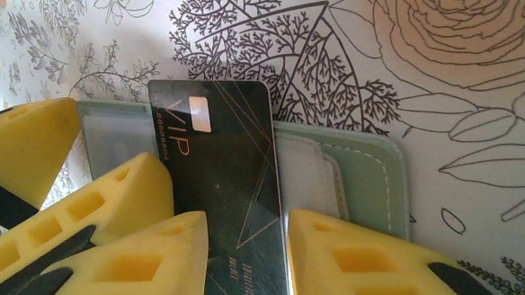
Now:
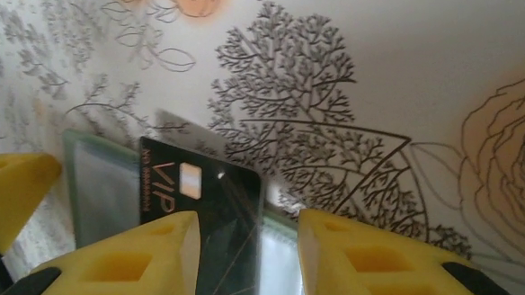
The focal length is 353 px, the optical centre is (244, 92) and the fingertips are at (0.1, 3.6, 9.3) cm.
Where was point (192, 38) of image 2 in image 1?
out of view
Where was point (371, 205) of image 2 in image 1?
[309, 83]
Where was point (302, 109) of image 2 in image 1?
[239, 10]
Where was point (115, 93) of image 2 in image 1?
[101, 57]
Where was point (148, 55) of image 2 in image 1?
[119, 10]
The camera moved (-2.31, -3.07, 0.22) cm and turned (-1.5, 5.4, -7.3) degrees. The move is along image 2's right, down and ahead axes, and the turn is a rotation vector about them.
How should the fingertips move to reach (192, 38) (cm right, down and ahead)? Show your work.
Same point in image 1: out of view, so can't triangulate
Depth ≈ 12.0 cm
Right of the camera = (x - centre x) * depth / focal length = (192 - 244) * 12.0 / 353 = -1.8 cm
Down from the camera = (y - centre y) * depth / focal length = (38 - 92) * 12.0 / 353 = -1.8 cm
Offset = (right, down, depth) - fingertips = (-1.8, -1.8, 12.0) - (0.1, 3.6, 9.3) = (-1.9, -5.4, 2.7) cm
Between the fingers? no
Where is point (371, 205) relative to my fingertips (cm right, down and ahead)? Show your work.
Same point in image 1: (309, 83)
Lens distortion: small
With the camera's turn undone = (309, 83) rotated by (1.5, -5.4, 7.3) degrees = (276, 80)
Disparity in y = 80 - 205 = -125 px
Pixels from centre = 80 - 92 = -12 px
Depth = (focal length * move down - pixels from centre * move ahead) / disparity = (353 * (-3.07) - (-12) * 0.22) / (-125) = (-1083.71 - (-2.64)) / (-125) = -1081.07 / (-125) = 8.6 cm
Right of the camera = (x - centre x) * depth / focal length = (371 - 244) * 8.6 / 353 = 3.1 cm
Down from the camera = (y - centre y) * depth / focal length = (205 - 92) * 8.6 / 353 = 2.8 cm
Offset = (right, down, depth) - fingertips = (3.1, 2.8, 8.6) - (0.1, 3.6, 9.3) = (3.0, -0.8, -0.7) cm
Between the fingers? maybe
